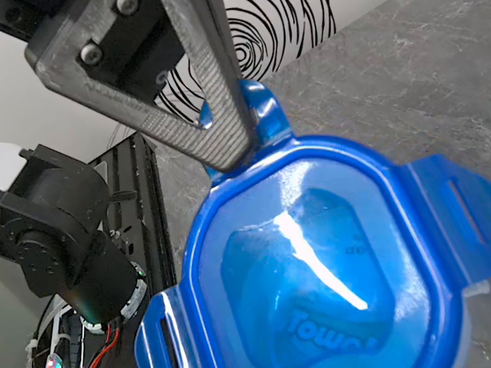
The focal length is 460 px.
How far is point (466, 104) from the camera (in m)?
0.399
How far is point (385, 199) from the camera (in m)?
0.121
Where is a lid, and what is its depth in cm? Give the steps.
Position in the image: (310, 317)
Opposite edges: (191, 228), (465, 345)
Apparent size = sqrt((465 - 191)^2 + (345 - 228)^2) = 298 px
True size: about 8.1 cm
Depth = focal length * true size / apparent size = 460 * 8.1 / 298 = 12.5 cm
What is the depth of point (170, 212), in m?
0.513
